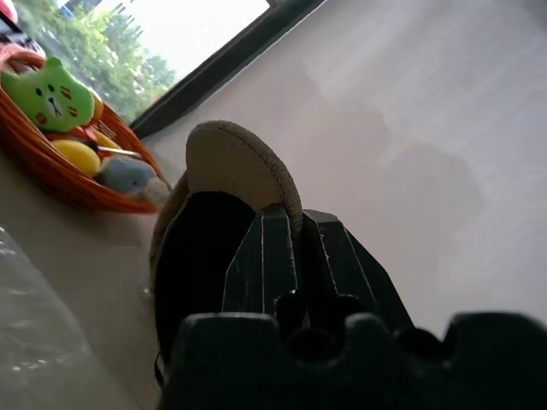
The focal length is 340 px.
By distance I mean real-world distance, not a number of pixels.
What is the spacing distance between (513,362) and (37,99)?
411mm

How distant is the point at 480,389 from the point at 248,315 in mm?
38

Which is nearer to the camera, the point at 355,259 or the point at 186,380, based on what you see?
the point at 186,380

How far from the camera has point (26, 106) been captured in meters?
0.33

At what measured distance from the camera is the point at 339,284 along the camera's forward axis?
68mm

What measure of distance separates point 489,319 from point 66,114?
0.40 meters

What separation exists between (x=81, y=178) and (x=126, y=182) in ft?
0.19

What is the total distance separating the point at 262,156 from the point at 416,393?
0.240 ft

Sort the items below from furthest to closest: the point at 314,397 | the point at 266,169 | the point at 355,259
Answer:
1. the point at 266,169
2. the point at 355,259
3. the point at 314,397

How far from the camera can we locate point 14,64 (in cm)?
35.6

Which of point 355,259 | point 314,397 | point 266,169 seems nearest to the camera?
point 314,397

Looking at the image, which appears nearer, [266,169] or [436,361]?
[436,361]

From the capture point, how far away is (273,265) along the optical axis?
7.0 cm

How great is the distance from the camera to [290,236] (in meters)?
0.08

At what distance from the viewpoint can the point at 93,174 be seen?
0.35 metres

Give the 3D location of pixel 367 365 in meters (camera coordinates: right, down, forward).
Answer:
(0.016, 0.025, 0.052)

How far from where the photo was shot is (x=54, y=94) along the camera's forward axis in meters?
0.34

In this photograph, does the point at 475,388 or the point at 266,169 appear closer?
the point at 475,388

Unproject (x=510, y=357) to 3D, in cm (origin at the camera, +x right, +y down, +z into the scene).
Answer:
(3.7, 2.3, 5.1)

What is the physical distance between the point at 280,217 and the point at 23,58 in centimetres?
43.2

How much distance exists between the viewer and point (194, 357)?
53mm

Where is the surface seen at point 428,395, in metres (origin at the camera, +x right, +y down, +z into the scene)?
(0.023, 0.027, 0.047)

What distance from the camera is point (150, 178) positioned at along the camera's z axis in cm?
38.8
